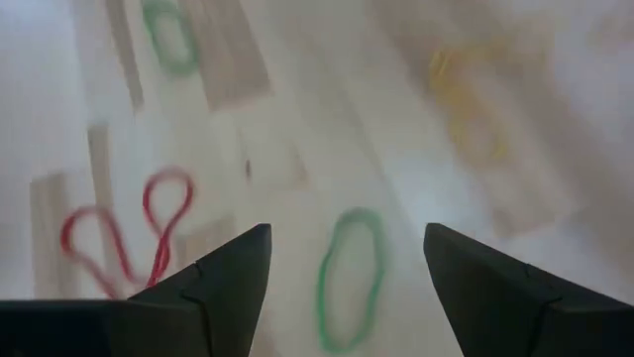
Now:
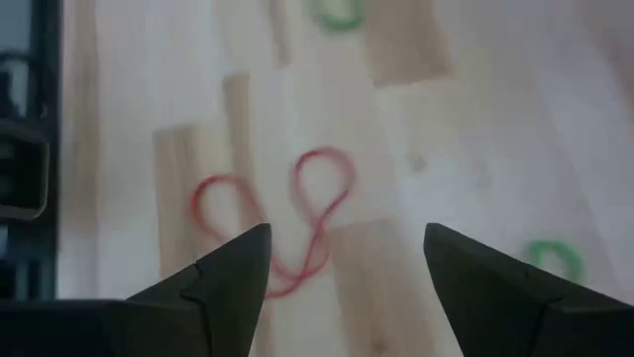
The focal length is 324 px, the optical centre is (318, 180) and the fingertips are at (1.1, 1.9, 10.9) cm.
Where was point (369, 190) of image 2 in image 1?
[207, 198]
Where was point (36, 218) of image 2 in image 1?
out of view
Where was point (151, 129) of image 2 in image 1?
[27, 180]
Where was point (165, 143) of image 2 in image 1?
[40, 191]
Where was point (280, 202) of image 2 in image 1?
[135, 222]
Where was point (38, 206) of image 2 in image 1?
out of view
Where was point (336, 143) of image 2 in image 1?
[180, 163]
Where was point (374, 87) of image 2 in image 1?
[210, 111]
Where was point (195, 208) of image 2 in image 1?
[65, 241]
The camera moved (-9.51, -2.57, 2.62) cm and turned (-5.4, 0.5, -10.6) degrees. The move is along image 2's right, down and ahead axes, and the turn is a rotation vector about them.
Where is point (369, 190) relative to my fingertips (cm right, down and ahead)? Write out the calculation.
Match in image 1: (207, 198)
Lens distortion: small
With the camera's turn undone = (207, 198) rotated by (5.4, -0.5, 10.6) degrees = (205, 147)
Disparity in x = 205 - 369 = -164 px
Pixels from centre = 205 - 318 = -113 px
Depth = (focal length · move right - pixels from centre · move ahead) / disparity = (324 · (-9.51) - (-113) · 2.62) / (-164) = (-3081.24 - (-296.06)) / (-164) = -2785.18 / (-164) = 17.0 cm
Right of the camera = (x - centre x) · depth / focal length = (369 - 318) · 17.0 / 324 = 2.7 cm
Down from the camera = (y - centre y) · depth / focal length = (190 - 180) · 17.0 / 324 = 0.5 cm
From the fingertips = (right, down, depth) - fingertips = (2.7, 0.5, 17.0) - (1.1, 1.9, 10.9) = (1.6, -1.4, 6.1) cm
If I closed now, would that point be between the fingertips? no
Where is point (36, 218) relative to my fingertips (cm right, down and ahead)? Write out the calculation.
Match in image 1: out of view, so can't triangulate
Depth ≈ 16.3 cm
Right of the camera ≈ -14.4 cm
Down from the camera ≈ 1.9 cm
From the fingertips = (right, down, depth) - fingertips = (-14.4, 1.9, 16.3) - (1.1, 1.9, 10.9) = (-15.5, 0.0, 5.4) cm
If I closed now, would that point be between the fingertips? no
